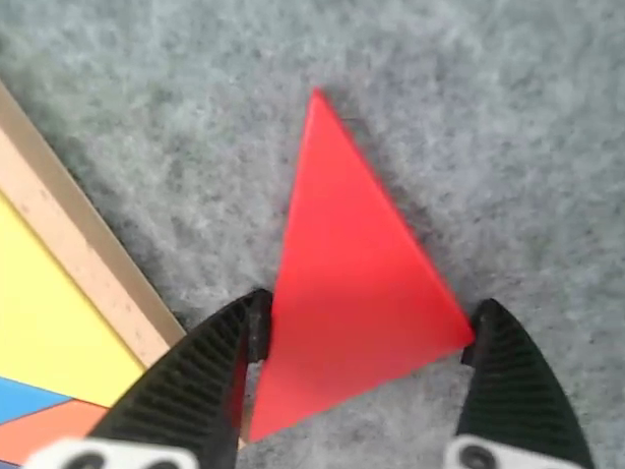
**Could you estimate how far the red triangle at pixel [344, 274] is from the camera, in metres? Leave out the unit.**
0.102

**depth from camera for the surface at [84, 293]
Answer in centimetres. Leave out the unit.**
10.6

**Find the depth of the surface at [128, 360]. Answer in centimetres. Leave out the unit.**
11.3

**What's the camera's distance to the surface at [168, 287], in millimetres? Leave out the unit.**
113

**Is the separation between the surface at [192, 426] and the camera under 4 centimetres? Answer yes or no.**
no

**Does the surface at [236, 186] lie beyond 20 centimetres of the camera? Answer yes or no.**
no

